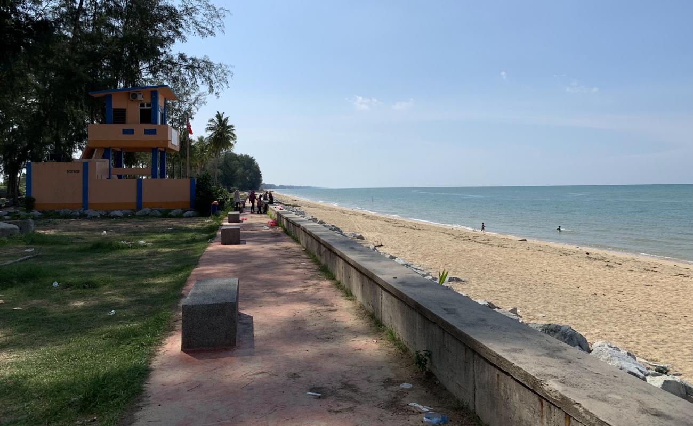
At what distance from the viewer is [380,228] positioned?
31078 mm

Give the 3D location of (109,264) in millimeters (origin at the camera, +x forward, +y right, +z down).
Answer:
(10742, -5286, 1159)

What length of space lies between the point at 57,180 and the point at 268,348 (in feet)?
88.9

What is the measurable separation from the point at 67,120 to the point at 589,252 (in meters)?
33.9

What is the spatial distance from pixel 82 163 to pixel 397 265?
25.8 m

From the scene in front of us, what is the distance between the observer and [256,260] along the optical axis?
10430 millimetres

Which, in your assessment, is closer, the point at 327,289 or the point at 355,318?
the point at 355,318

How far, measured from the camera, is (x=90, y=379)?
13.0ft

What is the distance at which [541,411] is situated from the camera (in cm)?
246

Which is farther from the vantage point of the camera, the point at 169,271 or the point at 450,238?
the point at 450,238

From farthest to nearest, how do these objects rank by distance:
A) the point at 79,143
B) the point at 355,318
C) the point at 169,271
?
1. the point at 79,143
2. the point at 169,271
3. the point at 355,318

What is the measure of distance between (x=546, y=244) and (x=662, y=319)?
1669 centimetres

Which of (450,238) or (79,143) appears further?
(79,143)

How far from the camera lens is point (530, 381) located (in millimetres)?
2545

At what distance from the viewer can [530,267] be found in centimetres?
1606

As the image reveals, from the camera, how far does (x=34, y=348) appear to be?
199 inches

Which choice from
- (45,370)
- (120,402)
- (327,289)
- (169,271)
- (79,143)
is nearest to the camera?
(120,402)

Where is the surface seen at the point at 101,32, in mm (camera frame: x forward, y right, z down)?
(31281, -15912, -11722)

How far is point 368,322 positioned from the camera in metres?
5.58

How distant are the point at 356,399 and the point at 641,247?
28.3 metres

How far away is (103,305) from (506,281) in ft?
32.7

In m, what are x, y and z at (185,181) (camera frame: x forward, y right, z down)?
(28.78, -9.61, -1.86)

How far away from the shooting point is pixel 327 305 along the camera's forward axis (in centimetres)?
645
